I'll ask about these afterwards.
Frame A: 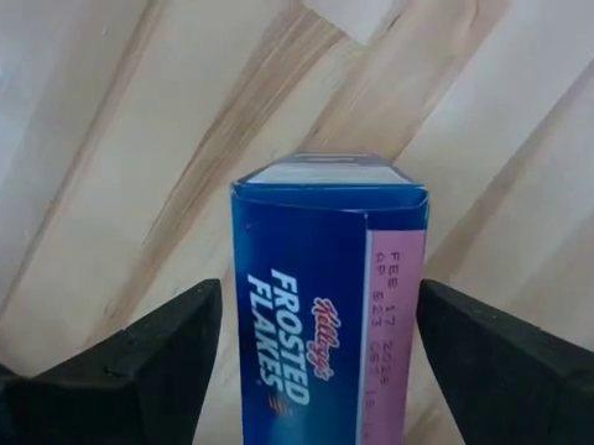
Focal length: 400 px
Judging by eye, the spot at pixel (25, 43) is 20.3 centimetres from the camera.
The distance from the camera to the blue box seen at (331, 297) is 9.1 centimetres.
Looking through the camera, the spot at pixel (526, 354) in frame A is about 6.7 centimetres away.
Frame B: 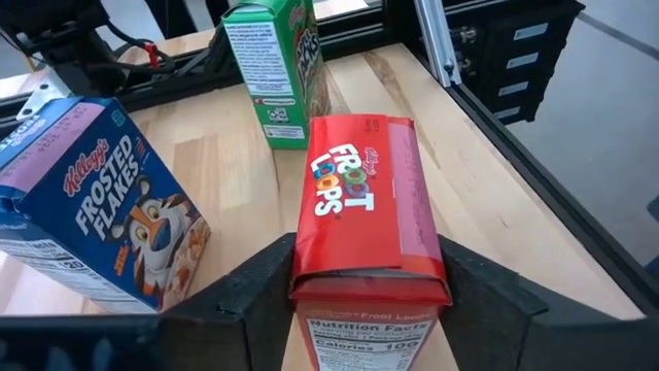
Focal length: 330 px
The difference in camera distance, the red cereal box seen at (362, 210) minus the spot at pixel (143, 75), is -30.3 centimetres.
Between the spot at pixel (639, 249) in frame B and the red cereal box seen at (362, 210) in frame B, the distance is 134.1 centimetres.
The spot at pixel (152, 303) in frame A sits 23.4 centimetres from the camera.
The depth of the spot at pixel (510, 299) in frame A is 21.8 centimetres.
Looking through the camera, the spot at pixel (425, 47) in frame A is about 19.0 centimetres away.
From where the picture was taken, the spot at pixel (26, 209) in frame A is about 22.6 centimetres away.
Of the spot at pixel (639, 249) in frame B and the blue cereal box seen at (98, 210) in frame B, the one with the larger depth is the spot at pixel (639, 249) in frame B.
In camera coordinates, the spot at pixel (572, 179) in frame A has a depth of 20.0 centimetres.
